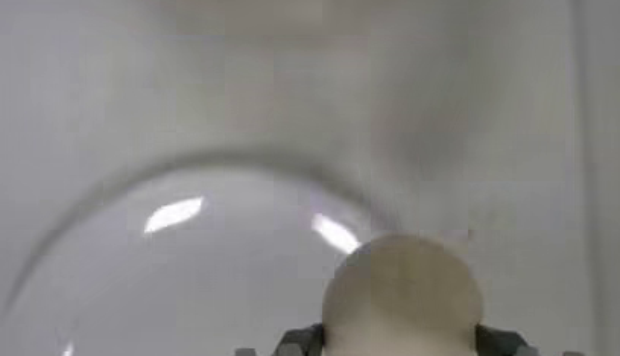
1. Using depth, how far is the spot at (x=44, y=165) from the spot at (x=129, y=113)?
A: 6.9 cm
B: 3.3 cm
A: 6.9 cm
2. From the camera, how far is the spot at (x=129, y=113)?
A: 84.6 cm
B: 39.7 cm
B: 39.7 cm
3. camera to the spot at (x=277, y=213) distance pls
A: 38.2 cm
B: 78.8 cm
A: 38.2 cm
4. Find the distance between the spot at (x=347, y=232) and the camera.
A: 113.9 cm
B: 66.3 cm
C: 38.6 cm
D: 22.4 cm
C: 38.6 cm
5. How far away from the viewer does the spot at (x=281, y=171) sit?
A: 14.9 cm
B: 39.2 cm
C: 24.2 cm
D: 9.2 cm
B: 39.2 cm
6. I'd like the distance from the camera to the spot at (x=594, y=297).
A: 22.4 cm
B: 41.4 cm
B: 41.4 cm
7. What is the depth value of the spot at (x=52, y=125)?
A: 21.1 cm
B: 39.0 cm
B: 39.0 cm
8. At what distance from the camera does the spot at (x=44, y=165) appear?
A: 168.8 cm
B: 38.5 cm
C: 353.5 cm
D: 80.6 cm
B: 38.5 cm
